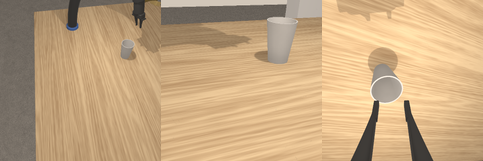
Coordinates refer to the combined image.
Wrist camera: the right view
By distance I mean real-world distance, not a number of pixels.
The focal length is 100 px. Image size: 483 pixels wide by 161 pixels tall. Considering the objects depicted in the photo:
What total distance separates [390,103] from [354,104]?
13.4 cm

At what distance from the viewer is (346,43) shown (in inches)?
10.21

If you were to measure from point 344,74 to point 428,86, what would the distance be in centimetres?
30.4

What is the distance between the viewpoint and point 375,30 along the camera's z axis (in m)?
0.27

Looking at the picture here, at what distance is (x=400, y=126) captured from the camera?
486mm

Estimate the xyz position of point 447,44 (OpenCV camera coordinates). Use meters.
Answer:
(0.149, -0.122, 0.349)

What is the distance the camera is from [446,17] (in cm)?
30.4

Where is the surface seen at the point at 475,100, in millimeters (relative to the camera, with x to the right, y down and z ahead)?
(345, 93, 542)

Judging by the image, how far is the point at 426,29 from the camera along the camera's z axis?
305 millimetres

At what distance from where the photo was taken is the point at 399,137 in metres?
0.52

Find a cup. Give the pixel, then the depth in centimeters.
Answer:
(385, 85), 31.1 centimeters

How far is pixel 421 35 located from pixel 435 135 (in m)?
0.54

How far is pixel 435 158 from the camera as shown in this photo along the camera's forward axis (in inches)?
28.70

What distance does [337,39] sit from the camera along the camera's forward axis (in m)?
0.25

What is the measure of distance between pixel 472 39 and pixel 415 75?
22.8cm
